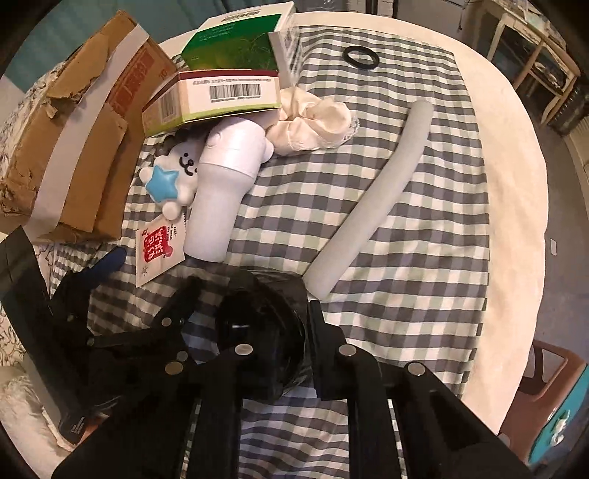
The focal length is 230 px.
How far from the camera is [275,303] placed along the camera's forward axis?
102mm

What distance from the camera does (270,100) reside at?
0.125 m

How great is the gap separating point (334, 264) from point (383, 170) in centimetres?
7.5

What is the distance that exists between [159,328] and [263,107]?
0.487 ft

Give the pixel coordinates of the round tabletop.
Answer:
(515, 184)

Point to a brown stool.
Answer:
(545, 391)

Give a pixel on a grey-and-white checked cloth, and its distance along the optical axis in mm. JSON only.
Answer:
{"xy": [405, 258], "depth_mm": 135}

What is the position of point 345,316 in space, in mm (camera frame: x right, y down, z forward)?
(34, 45, 141)

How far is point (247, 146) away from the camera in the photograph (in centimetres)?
12.9

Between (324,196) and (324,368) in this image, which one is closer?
(324,368)

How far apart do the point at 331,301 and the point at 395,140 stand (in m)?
0.131

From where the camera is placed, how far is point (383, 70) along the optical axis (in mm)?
161

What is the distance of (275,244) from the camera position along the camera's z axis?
0.497ft

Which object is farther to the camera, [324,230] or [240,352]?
[324,230]

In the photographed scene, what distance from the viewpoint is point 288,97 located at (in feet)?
0.484

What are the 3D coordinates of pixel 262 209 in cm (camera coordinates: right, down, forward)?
(-2.2, -2.7, 15.7)

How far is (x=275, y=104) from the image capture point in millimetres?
130

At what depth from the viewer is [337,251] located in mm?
143

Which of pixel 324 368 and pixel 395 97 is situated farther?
pixel 395 97
